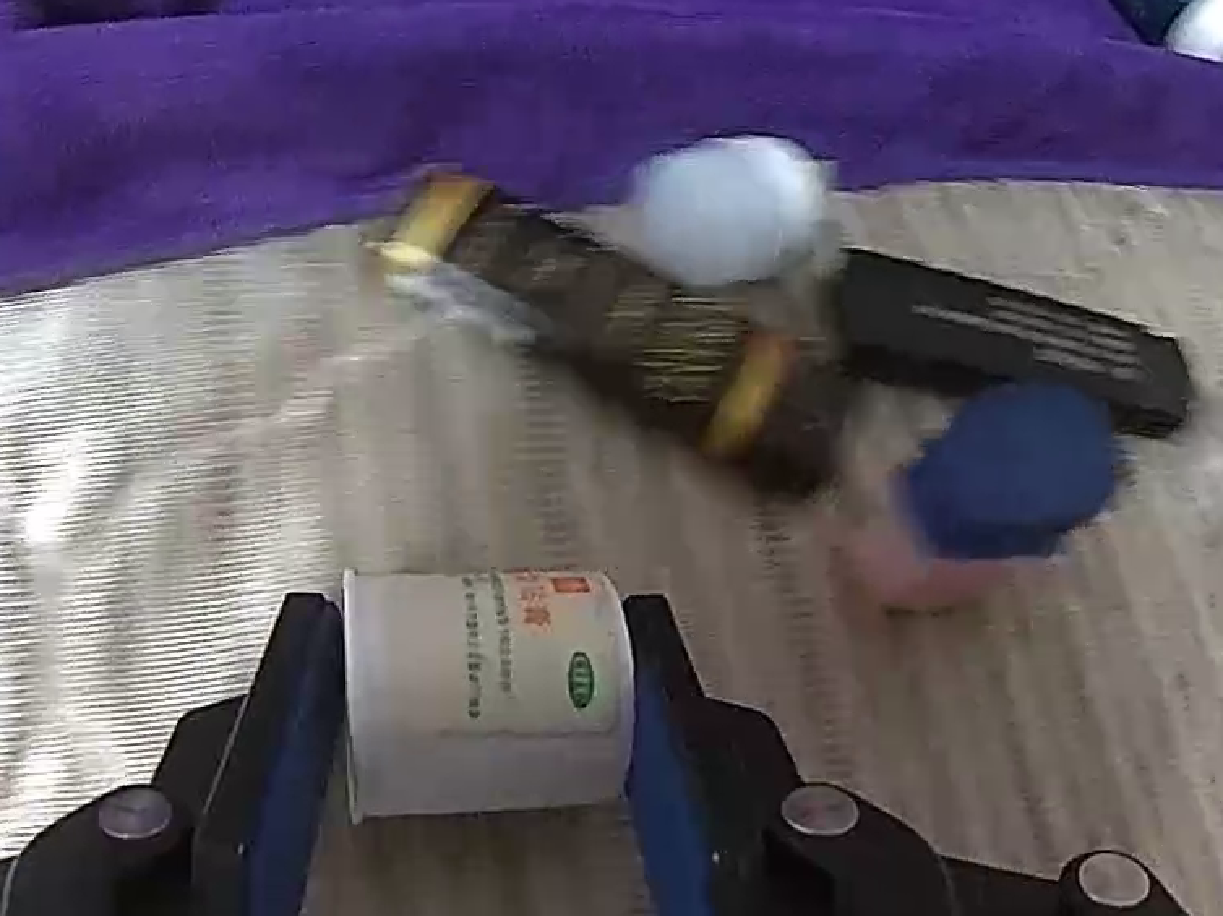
Question: I want a half-size crop that excludes the dark blue lid. Which half do I discard, right or left?
A: right
B: left
Answer: A: right

Question: Sweeping your eyes across the image from left to right, which do you reach first, the dark blue lid or the pale blue round cap at <724, 209>?
A: the dark blue lid
B: the pale blue round cap
Answer: B: the pale blue round cap

Question: If the wrist camera were rolled a half turn about its viewing axis before the shot, which side of the small white cylindrical bottle at <484, 694> would the pale blue round cap at <724, 209> appear on, left or right?
A: right
B: left
Answer: B: left

Question: To set a cup down as far from the flat black rectangular box at <1025, 349> as possible, which side of the image should it go on, left or right?
A: left
B: right
Answer: A: left

